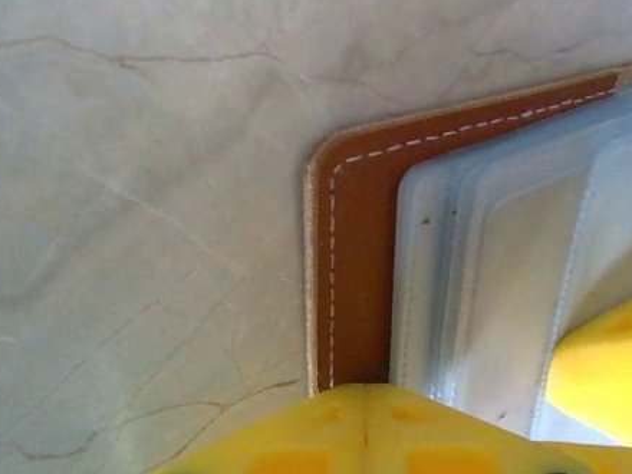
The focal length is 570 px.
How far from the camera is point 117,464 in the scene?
7.8 cm

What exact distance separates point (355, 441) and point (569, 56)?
66 mm

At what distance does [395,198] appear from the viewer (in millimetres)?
79

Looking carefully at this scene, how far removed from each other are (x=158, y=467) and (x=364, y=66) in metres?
0.06

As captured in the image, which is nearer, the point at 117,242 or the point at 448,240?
the point at 117,242

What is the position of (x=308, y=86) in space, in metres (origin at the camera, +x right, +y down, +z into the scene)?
(-0.001, -0.017, 0.064)

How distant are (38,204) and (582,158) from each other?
0.278 feet

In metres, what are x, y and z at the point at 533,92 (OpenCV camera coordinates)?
(0.033, -0.022, 0.083)

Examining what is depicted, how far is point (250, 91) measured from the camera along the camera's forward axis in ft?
0.20

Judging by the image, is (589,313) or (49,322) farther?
(589,313)

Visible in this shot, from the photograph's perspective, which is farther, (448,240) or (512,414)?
(512,414)

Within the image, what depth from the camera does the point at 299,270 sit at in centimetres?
7.7

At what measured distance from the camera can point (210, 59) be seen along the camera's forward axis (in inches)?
2.25

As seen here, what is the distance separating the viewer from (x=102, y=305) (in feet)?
0.21

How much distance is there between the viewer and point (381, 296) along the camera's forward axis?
3.41 inches

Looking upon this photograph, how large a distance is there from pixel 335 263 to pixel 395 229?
0.43 inches

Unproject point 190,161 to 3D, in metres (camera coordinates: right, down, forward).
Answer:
(-0.013, -0.008, 0.062)

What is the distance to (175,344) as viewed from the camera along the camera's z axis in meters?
0.07

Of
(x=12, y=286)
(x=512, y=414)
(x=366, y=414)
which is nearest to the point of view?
(x=12, y=286)

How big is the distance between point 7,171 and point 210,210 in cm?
2.1

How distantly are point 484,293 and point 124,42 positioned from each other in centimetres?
6.9

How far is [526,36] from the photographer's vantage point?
0.255ft

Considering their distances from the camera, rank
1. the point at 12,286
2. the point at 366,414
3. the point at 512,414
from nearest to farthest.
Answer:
the point at 12,286 → the point at 366,414 → the point at 512,414
